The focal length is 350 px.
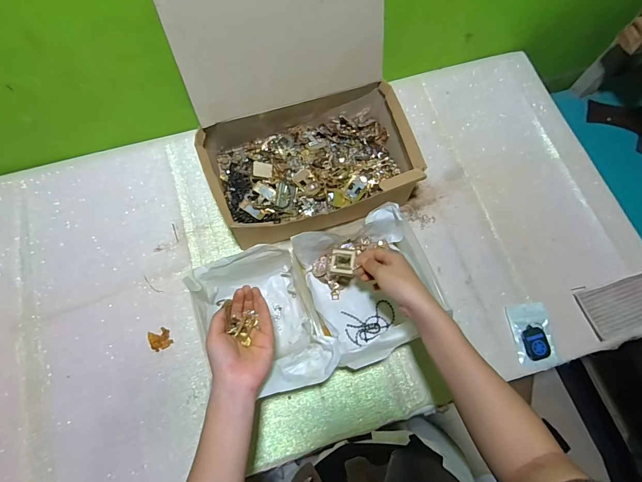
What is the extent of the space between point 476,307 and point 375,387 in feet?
0.700

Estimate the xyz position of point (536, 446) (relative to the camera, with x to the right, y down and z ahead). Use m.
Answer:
(0.209, 0.199, 0.343)

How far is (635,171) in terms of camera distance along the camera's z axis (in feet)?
2.729

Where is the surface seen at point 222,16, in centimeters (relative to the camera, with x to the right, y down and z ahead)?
(-13.4, -30.4, 48.1)

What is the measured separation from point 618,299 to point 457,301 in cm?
26.3

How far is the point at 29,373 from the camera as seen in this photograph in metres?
0.545

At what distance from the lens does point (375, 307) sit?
1.926 ft

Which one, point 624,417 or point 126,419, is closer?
point 126,419

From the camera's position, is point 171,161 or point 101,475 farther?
point 171,161

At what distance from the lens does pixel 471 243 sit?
629mm

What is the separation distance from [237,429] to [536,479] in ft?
0.959

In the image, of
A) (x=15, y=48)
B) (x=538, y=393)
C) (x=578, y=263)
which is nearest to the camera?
(x=15, y=48)

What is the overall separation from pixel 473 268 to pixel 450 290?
59 millimetres

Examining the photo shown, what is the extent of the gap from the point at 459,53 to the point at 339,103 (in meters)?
0.296

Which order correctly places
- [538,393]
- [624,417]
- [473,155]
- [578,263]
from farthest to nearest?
1. [538,393]
2. [624,417]
3. [473,155]
4. [578,263]

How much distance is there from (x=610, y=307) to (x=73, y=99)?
930mm

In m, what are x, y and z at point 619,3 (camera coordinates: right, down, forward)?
(0.608, -0.484, 0.722)

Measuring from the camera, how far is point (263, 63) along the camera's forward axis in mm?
532

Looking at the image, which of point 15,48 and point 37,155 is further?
point 37,155

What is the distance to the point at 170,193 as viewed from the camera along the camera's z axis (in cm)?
64.5

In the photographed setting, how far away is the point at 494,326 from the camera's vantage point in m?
0.582

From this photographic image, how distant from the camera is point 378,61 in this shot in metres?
0.581

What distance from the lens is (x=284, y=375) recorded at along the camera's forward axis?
0.469m
